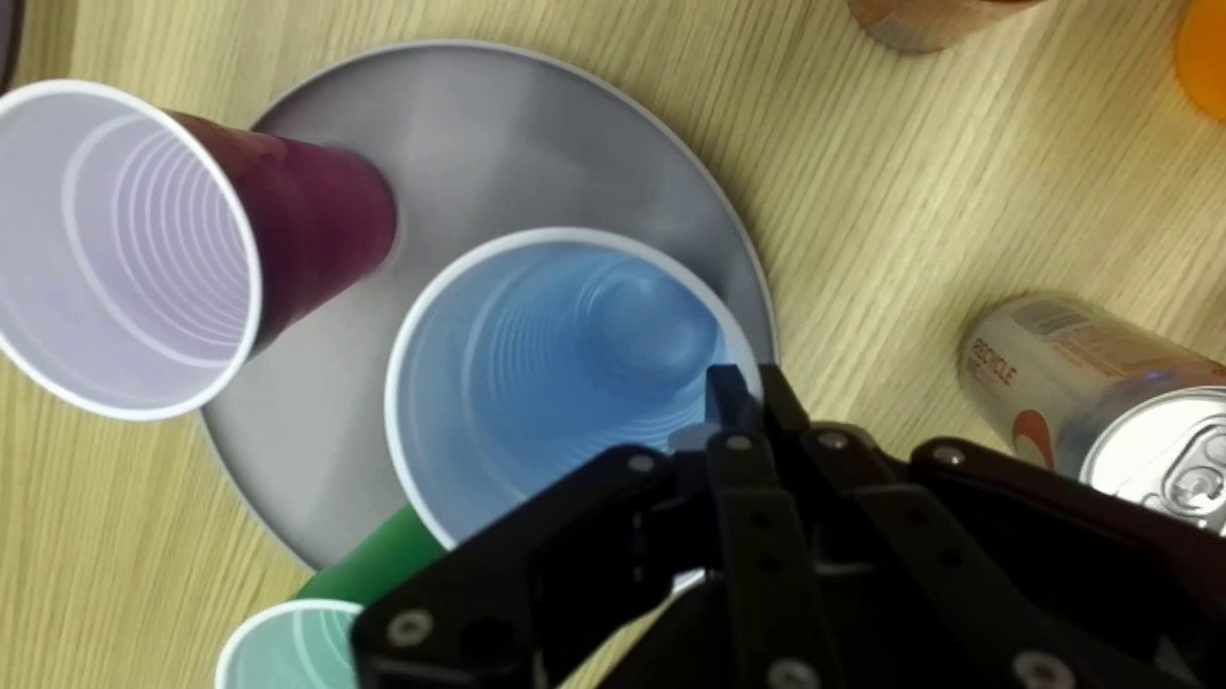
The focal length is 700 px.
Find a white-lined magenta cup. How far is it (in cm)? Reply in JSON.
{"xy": [189, 228], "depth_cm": 25.8}
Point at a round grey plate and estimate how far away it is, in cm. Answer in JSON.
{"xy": [509, 144], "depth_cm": 28.5}
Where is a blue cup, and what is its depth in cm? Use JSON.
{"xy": [563, 336], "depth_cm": 26.0}
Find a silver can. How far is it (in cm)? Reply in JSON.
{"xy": [1096, 395], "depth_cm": 19.4}
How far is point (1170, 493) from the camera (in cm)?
17.9
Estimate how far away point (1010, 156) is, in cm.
26.0
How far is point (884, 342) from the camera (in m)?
0.285
